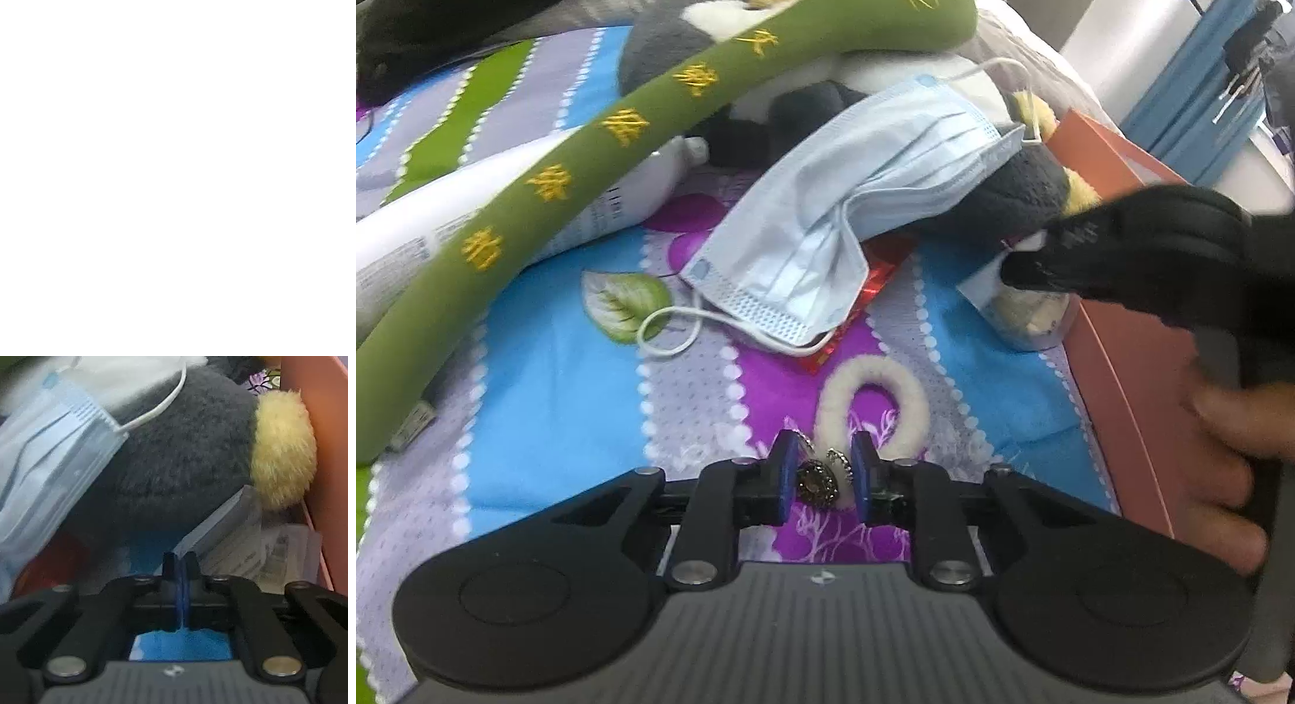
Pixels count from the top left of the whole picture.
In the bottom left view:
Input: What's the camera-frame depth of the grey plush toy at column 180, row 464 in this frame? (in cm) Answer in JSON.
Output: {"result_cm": 15.1}
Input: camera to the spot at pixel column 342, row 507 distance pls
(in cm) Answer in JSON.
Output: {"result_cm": 14.6}
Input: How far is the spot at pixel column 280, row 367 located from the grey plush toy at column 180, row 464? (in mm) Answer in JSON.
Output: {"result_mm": 103}
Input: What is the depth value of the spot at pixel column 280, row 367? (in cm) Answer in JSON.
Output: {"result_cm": 19.7}
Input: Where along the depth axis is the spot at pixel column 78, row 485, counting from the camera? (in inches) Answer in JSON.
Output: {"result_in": 5.8}
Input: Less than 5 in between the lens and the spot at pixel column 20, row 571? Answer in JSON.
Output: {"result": false}
